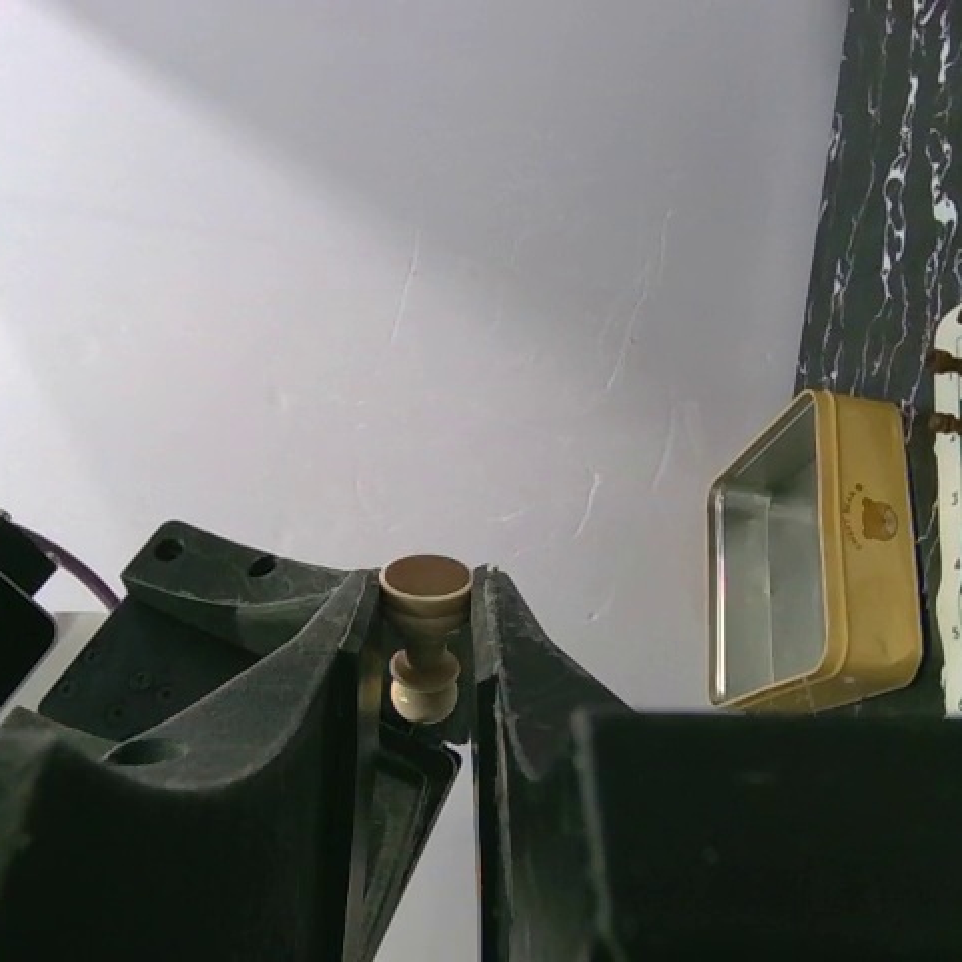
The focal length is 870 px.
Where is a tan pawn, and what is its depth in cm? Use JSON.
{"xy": [425, 580], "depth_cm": 14.1}
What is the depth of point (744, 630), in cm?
66.0
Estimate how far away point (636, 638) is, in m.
0.74
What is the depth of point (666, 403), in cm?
74.3
